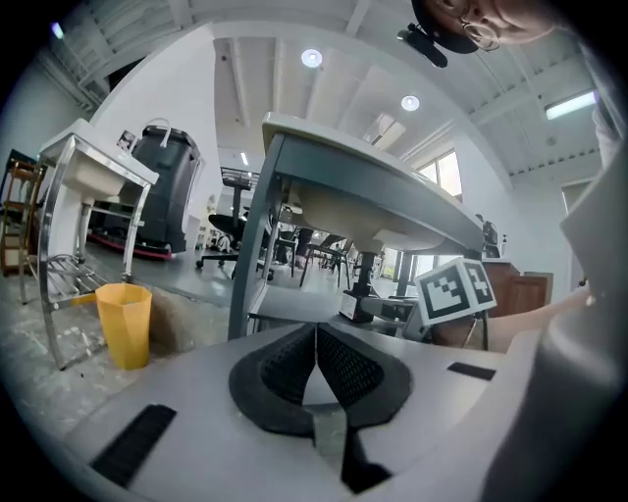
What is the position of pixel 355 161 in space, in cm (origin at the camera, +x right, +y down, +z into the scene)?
(7.1, -15.5, 23.0)

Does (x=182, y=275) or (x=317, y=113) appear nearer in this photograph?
(x=182, y=275)

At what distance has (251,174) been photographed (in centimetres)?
588.3

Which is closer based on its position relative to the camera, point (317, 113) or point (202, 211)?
point (202, 211)

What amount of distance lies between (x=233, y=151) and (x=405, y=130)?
7126 mm

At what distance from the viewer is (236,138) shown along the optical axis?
526.7cm

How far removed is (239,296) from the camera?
0.19 m

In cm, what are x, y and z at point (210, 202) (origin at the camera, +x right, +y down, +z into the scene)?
(-289.3, -132.1, 350.6)

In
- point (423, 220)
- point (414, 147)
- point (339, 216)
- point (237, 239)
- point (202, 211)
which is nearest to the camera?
point (423, 220)

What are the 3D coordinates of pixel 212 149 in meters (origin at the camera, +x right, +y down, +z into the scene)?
(-2.457, -2.418, 2.724)

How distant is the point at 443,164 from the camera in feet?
11.59

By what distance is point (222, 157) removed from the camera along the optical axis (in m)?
5.53

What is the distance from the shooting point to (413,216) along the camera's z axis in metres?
0.26

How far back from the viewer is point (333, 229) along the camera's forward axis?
44.7cm

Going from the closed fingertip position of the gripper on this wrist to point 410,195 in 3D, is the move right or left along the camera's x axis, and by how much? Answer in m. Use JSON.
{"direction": "right", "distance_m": 0.184}

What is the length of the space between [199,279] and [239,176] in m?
6.50

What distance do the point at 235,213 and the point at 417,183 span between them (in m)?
1.13

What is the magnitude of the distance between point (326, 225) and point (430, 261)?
15.748 feet

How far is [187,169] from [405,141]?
6774mm

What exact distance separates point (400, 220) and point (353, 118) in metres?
6.80

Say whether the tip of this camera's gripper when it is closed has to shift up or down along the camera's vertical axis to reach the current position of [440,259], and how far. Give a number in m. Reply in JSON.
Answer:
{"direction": "down", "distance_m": 0.212}

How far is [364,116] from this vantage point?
4.38m

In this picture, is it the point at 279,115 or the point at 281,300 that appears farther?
the point at 281,300

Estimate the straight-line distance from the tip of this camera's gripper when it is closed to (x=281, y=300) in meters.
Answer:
0.32

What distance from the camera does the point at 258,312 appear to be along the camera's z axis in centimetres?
28.4

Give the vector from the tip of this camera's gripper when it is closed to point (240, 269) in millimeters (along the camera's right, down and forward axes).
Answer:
(-112, -26, 84)

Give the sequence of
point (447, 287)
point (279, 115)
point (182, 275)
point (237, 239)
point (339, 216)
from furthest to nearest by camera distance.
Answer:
point (237, 239)
point (182, 275)
point (339, 216)
point (279, 115)
point (447, 287)
